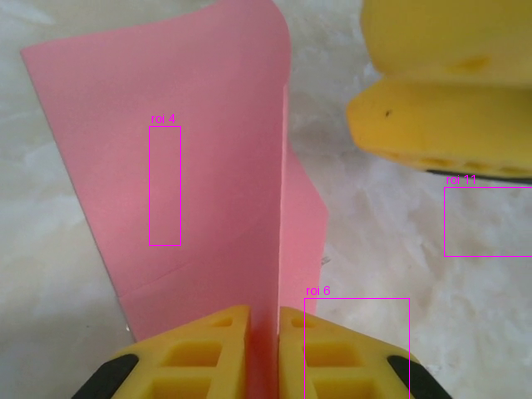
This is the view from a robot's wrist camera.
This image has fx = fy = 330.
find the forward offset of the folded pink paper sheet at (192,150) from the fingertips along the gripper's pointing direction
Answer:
About 5.8 centimetres
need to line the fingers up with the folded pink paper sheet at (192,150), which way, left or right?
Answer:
Left
